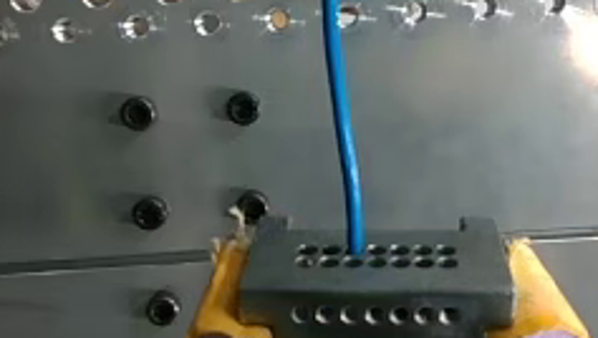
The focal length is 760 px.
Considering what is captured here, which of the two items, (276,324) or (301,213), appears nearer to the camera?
(276,324)

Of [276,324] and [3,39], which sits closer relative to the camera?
[276,324]

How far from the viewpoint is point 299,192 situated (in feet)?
0.75

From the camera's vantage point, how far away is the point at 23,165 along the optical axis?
0.762 ft

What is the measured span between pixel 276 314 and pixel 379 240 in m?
0.02

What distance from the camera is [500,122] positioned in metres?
0.22

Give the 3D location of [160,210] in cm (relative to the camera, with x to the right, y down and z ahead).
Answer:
(-4.1, 1.2, 23.0)

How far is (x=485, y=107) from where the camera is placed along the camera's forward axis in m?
0.22

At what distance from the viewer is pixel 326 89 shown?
224 millimetres

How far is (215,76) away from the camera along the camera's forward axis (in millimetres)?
224

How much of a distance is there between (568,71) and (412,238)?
0.12m

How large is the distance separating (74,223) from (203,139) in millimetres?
47

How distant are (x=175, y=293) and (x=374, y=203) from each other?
68mm

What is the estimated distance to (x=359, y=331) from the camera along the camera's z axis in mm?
111

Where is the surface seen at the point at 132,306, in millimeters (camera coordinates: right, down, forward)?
(-51, 42, 240)

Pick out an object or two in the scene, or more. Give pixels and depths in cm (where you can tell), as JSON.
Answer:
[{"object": "grey connector", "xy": [382, 278], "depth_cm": 11.2}, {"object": "blue cable", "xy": [334, 34]}]

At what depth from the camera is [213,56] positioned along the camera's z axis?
0.22 meters
